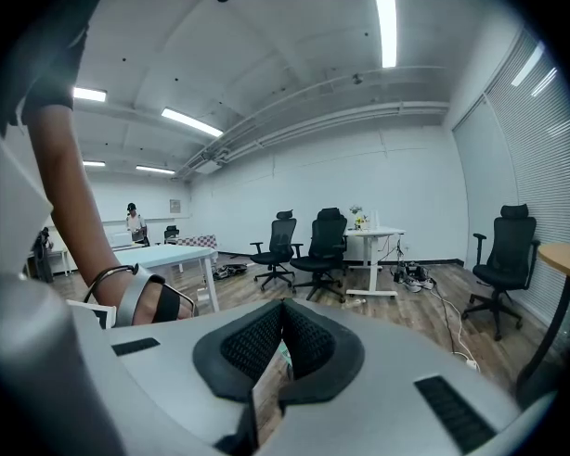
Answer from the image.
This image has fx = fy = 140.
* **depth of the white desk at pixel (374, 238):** 1319 millimeters
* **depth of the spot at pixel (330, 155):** 2645 millimeters
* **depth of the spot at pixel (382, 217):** 2244 millimeters
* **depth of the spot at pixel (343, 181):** 2566 millimeters
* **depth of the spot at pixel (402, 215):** 2068 millimeters
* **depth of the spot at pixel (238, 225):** 3937 millimeters
